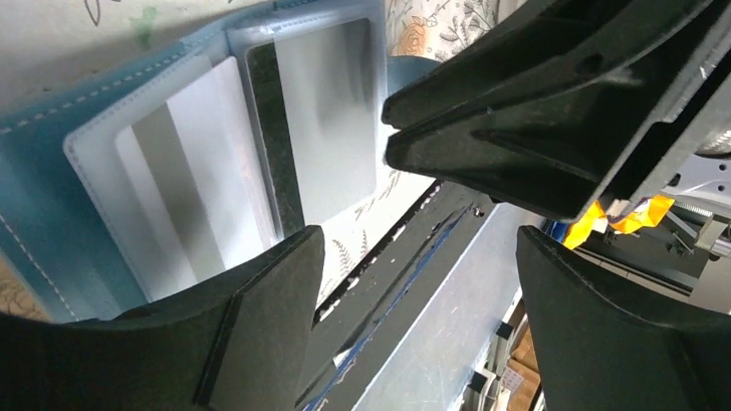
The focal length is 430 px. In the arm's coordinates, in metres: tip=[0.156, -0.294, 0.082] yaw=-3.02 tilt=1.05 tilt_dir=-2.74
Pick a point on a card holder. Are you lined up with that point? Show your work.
Card holder: pixel (63, 255)
Going straight down, the gripper lands at: (298, 177)
Offset right in the image ≈ -0.077 m
Offset up in the image ≈ 0.028 m, ignoring height (the point only appears below the landing spot because of the viewpoint)
Image right, in the arm's axes = (cos(yaw), sin(yaw)) = (cos(-3.02), sin(-3.02)) = (-0.993, -0.121)
Image up, in the arm's axes = (-sin(yaw), cos(yaw)) = (0.121, -0.993)
Move = offset right × image right + offset up × image up = -0.077 × (-0.993, -0.121) + 0.028 × (0.121, -0.993) = (0.080, -0.018) m
Goal = tip + move = (0.156, -0.294) + (0.080, -0.018) = (0.236, -0.312) m
Length of the move = √(0.080² + (-0.018)²) = 0.082 m
Lined up (within 0.02 m)? 0.082 ≥ 0.02, so no
